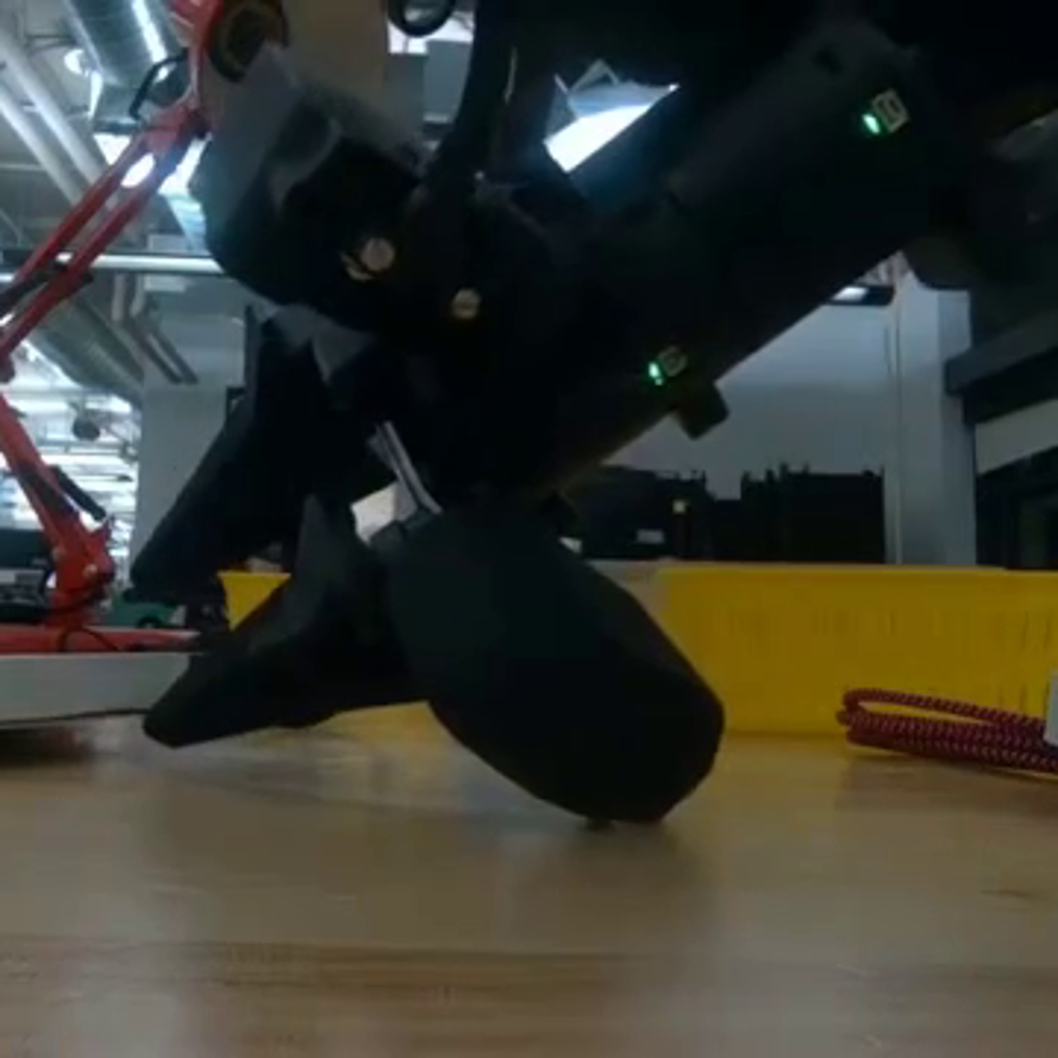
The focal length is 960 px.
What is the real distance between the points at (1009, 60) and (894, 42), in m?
0.024
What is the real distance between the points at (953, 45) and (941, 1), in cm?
0.9
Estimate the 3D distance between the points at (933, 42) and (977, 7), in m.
0.010
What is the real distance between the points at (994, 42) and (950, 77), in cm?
1.0
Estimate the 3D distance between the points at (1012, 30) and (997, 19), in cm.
0.5
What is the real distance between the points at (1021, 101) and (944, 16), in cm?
2.7
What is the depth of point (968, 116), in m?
0.219
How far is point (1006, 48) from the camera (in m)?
0.205
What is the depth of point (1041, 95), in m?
0.209
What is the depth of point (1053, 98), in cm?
21.1
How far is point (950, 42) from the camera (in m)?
0.207
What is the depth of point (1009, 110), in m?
0.215
